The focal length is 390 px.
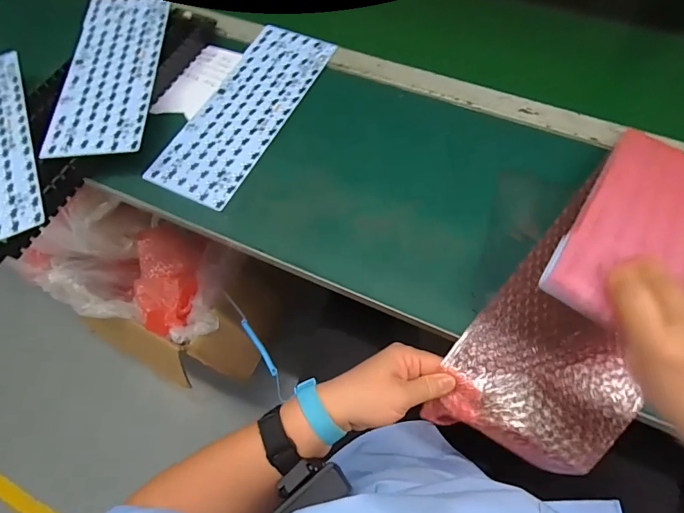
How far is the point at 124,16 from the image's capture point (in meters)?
0.586

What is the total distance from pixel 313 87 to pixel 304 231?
0.715ft

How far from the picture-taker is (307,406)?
366mm

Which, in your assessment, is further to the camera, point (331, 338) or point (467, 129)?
point (331, 338)

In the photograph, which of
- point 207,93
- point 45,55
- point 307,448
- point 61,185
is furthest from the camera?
point 45,55

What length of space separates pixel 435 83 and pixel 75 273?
2.688 feet

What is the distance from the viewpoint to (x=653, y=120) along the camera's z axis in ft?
2.318

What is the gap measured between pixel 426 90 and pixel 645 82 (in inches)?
17.56

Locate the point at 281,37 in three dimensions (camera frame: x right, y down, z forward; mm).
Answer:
(-91, -331, 594)

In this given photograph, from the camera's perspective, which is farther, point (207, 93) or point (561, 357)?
point (207, 93)

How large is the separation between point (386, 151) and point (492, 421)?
0.334 metres

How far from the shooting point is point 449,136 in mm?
505

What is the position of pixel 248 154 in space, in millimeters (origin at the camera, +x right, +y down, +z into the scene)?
(-119, -131, 502)

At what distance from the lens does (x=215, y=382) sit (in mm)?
950

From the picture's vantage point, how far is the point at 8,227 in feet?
1.429

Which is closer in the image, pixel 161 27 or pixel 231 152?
pixel 231 152

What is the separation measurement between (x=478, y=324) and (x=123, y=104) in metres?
0.509

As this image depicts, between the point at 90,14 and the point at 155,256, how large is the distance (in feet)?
1.525

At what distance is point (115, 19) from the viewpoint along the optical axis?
58.4 centimetres

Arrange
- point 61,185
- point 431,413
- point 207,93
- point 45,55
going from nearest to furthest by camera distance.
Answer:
1. point 431,413
2. point 61,185
3. point 207,93
4. point 45,55

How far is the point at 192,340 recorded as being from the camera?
30.55 inches

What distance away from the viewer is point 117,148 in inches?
18.69

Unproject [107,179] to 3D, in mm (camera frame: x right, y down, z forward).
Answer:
(-295, -97, 494)
